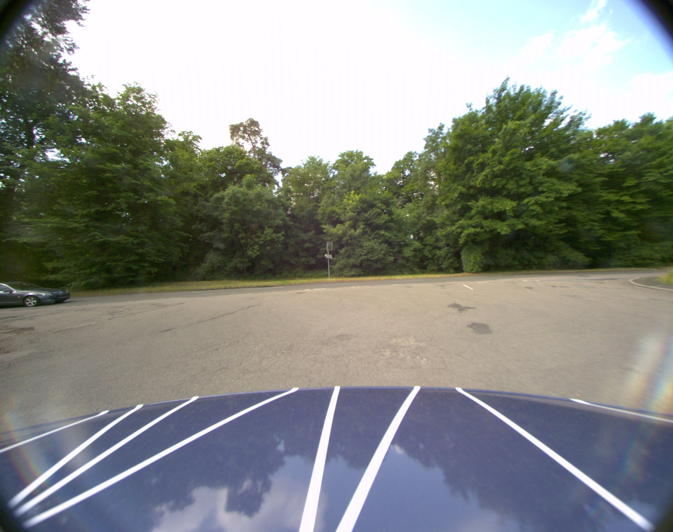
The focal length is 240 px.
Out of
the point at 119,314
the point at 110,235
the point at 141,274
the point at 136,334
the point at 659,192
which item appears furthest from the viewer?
the point at 659,192

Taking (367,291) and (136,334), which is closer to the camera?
(136,334)

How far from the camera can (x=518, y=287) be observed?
13.7 m

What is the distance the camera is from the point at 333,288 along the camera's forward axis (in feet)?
56.0

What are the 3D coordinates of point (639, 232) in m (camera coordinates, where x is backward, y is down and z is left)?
(-27.54, -4.23, -35.19)

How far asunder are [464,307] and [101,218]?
26.8 m

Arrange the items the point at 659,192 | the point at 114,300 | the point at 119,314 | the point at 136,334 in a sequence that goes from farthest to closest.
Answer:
1. the point at 659,192
2. the point at 114,300
3. the point at 119,314
4. the point at 136,334

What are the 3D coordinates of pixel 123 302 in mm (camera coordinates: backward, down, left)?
(-13826, 1973, 12547)

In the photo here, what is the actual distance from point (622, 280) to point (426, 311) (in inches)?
764

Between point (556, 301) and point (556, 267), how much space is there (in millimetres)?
29023

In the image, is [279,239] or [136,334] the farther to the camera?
[279,239]

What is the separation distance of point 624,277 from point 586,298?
1587cm

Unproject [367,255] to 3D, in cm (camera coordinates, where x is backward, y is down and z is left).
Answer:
(-2805, -151, -350)

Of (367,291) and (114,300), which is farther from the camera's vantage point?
(114,300)

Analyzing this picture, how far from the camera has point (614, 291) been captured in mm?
11363

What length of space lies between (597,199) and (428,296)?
31.0 m

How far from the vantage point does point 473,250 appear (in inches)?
1000

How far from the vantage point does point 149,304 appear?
12.7 meters

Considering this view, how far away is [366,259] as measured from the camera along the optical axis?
27.8 meters

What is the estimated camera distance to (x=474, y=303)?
8853 millimetres

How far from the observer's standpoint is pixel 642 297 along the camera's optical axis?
9.54 meters

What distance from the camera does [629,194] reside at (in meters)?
24.7

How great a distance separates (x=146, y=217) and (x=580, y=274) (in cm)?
3904
